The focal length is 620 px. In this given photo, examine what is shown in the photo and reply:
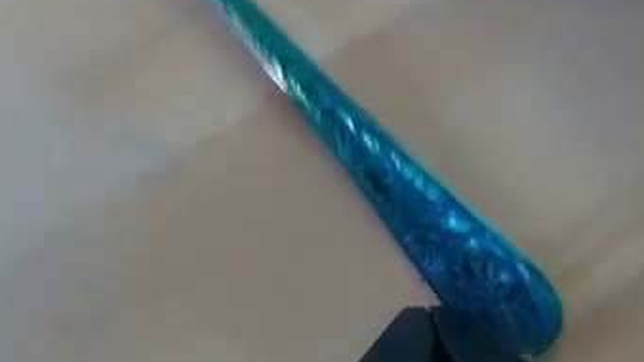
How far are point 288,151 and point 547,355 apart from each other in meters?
0.061

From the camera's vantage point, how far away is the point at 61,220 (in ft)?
0.339

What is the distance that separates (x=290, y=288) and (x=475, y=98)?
0.046m

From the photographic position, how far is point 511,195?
10.8cm

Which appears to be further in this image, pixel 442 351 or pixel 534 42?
pixel 534 42

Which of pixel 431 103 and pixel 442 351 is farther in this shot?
pixel 431 103

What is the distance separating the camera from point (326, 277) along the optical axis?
10.6cm

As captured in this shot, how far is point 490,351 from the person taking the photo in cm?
8.2

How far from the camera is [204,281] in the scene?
0.105 metres

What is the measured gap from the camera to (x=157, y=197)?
0.341 feet

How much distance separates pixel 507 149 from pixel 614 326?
40 millimetres

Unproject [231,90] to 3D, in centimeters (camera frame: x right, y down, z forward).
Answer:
(-1.4, -1.4, 10.3)

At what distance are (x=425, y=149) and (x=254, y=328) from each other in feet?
0.140

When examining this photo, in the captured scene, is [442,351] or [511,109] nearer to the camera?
[442,351]

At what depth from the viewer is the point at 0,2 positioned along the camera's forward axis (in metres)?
0.101

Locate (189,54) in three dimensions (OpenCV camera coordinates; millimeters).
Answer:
(-21, -20, 103)

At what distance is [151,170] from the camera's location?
104 mm

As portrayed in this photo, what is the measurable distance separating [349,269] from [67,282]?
46 millimetres

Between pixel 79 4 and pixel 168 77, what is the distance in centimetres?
1.7

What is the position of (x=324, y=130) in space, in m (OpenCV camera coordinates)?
(0.001, -0.008, 0.104)

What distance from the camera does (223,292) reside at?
0.105 m
